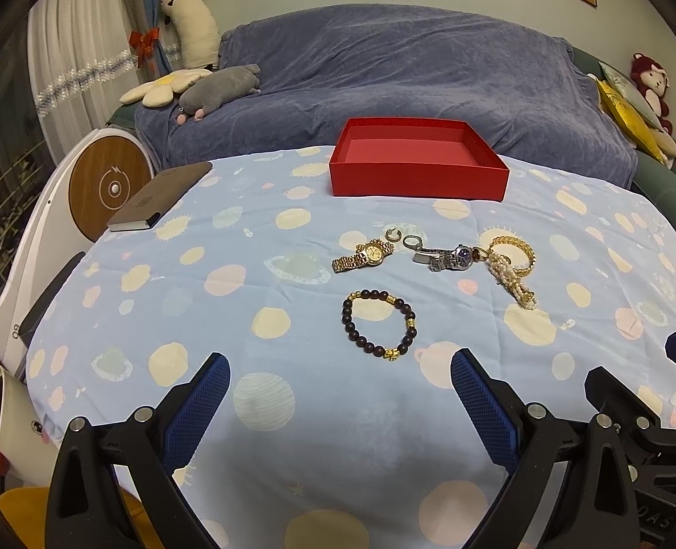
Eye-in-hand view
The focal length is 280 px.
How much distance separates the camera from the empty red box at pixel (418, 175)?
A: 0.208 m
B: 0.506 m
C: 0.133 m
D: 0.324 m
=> D
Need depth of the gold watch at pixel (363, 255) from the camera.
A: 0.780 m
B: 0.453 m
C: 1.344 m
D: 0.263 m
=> D
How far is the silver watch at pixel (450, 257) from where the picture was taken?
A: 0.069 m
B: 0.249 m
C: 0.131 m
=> B
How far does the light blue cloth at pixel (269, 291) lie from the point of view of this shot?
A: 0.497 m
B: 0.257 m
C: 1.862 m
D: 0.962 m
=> B
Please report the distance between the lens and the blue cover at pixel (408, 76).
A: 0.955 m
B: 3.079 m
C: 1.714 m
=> A
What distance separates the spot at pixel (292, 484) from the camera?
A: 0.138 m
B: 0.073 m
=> A
